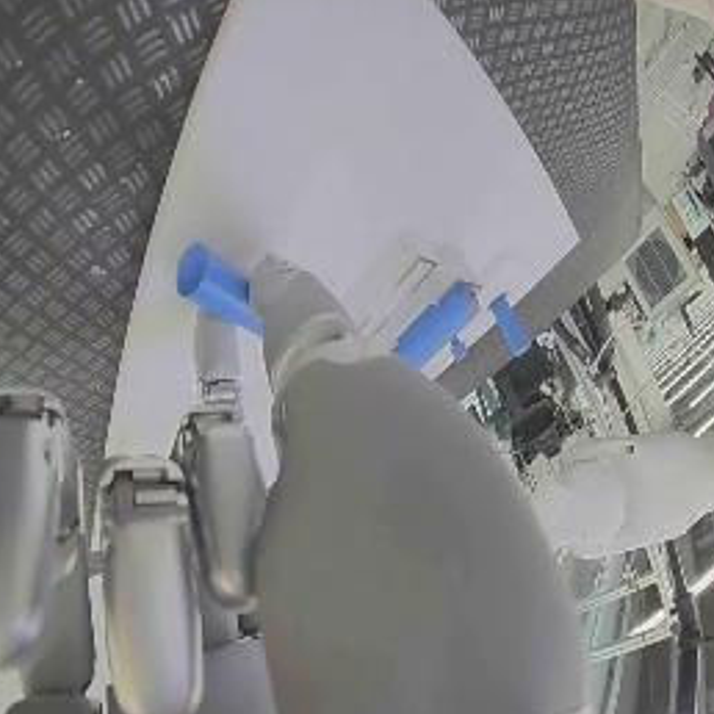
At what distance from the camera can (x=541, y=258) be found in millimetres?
327

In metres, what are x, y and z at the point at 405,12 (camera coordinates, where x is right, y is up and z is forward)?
(0.017, 0.080, 0.093)

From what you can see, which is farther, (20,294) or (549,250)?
(549,250)

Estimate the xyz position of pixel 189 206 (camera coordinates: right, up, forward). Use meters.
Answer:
(-0.049, 0.038, 0.102)

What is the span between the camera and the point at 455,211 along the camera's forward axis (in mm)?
189

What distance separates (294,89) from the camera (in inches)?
3.72

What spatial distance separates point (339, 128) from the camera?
11.3 centimetres

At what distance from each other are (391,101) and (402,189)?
40 mm

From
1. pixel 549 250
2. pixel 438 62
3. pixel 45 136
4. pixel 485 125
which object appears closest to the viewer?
pixel 45 136

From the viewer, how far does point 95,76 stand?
0.204 ft

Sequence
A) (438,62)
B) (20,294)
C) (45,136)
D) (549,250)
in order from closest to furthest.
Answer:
(45,136) → (20,294) → (438,62) → (549,250)

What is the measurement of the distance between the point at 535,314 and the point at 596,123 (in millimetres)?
341

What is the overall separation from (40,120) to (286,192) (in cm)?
7.7

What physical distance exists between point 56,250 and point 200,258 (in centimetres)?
4.5

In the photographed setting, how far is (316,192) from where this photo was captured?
5.05 inches

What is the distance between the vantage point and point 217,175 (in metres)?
0.101

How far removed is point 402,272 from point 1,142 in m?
0.159

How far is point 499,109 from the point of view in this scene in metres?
0.146

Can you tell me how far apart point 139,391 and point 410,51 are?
0.501 ft

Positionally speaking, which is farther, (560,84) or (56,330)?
(560,84)

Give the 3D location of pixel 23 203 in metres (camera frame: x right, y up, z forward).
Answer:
(-0.083, 0.035, 0.068)

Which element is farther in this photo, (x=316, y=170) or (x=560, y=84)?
(x=560, y=84)

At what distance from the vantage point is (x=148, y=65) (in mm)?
69
